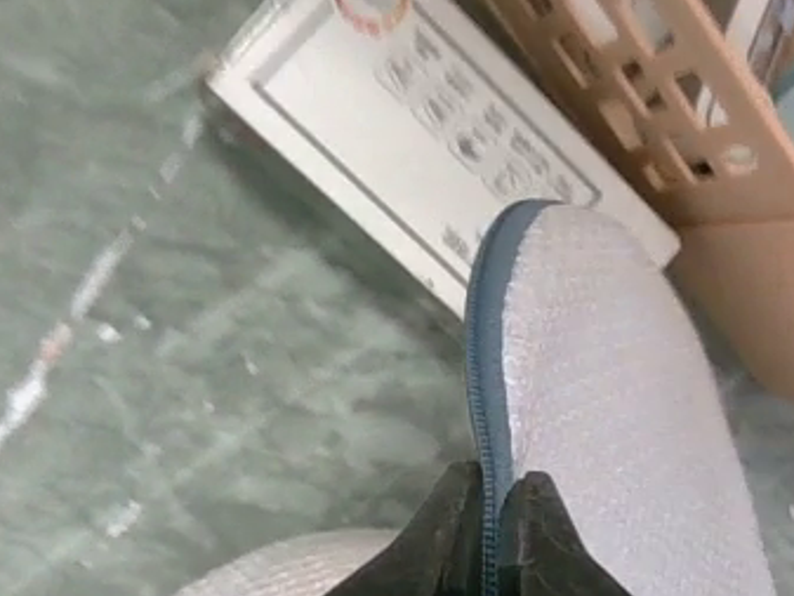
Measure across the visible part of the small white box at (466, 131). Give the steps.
True span ~ 5.4 cm
Opposite edges: (367, 231), (524, 75)
Span in pixels = sqrt((524 - 367)**2 + (231 - 75)**2) = 221 px
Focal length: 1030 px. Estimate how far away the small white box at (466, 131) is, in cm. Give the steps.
Depth = focal length * true span / span in pixels = 1030 * 5.4 / 221 = 25.2 cm
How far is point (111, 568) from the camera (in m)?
0.26
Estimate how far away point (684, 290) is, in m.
0.31
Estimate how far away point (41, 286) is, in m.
0.25
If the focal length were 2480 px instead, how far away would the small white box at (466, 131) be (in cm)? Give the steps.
Depth = focal length * true span / span in pixels = 2480 * 5.4 / 221 = 60.6 cm
